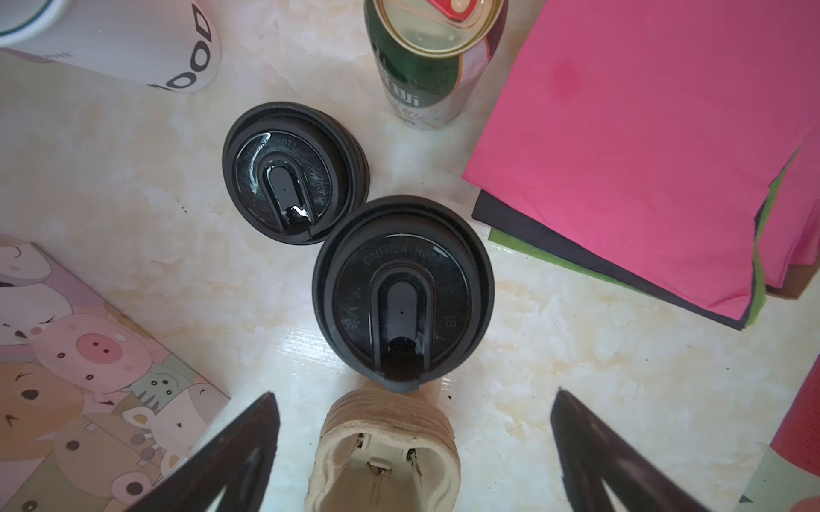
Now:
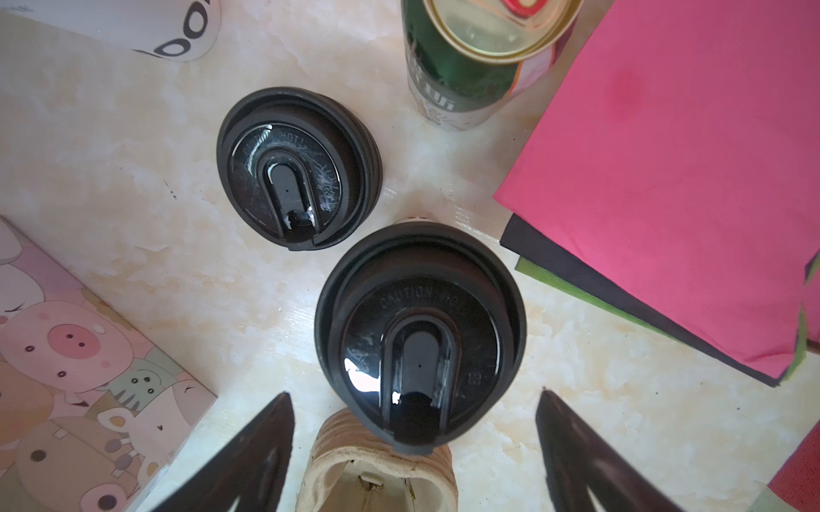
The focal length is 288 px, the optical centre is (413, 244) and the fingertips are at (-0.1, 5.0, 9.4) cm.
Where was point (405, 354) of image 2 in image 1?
[389, 303]
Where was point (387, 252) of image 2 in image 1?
[368, 222]
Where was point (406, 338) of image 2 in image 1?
[388, 289]
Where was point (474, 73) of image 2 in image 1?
[426, 67]
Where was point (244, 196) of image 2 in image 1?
[247, 198]
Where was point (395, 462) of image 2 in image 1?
[397, 432]
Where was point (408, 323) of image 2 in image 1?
[389, 275]
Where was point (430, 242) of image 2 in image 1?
[404, 211]
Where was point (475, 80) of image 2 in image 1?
[428, 73]
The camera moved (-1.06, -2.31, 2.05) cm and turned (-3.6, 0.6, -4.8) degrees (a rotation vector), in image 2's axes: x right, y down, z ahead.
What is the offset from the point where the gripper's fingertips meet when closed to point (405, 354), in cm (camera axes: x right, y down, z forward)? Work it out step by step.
Match in image 1: (389, 303)
Lens distortion: small
With the camera's turn undone = (389, 303) rotated by (3.6, -0.6, 4.8) degrees = (382, 282)
Shift in y = 282 - 354 = -72 px
Pixels from centre = 282 - 244 = 38 px
Depth = (focal length × move down - pixels from centre × move ahead) / shift = (288 × (-2.31) - 38 × 2.05) / (-72) = (-665.28 - 77.9) / (-72) = -743.18 / (-72) = 10.3 cm
Right of the camera ≈ -0.3 cm
Down from the camera ≈ 3.7 cm
Offset = (right, down, depth) - fingertips = (-0.3, 3.7, 10.3) - (-0.1, 5.0, 9.4) = (-0.2, -1.3, 0.9) cm
If I closed now, would that point be between the fingertips? maybe
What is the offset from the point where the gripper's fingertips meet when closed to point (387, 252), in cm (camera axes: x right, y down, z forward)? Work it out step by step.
Match in image 1: (368, 222)
Lens distortion: small
With the camera's turn undone = (368, 222) rotated by (3.6, -0.6, 4.8) degrees = (367, 200)
Shift in y = 200 - 252 = -52 px
Pixels from centre = 200 - 244 = -44 px
Depth = (focal length × move down - pixels from centre × move ahead) / shift = (288 × (-2.31) - (-44) × 2.05) / (-52) = (-665.28 - (-90.2)) / (-52) = -575.08 / (-52) = 11.1 cm
Right of the camera = (x - centre x) × depth / focal length = (387 - 413) × 11.1 / 288 = -1.0 cm
Down from the camera = (y - centre y) × depth / focal length = (252 - 244) × 11.1 / 288 = 0.3 cm
Offset = (right, down, depth) - fingertips = (-1.0, 0.3, 11.1) - (-0.1, 5.0, 9.4) = (-0.9, -4.7, 1.7) cm
If I closed now, would that point be between the fingertips? no
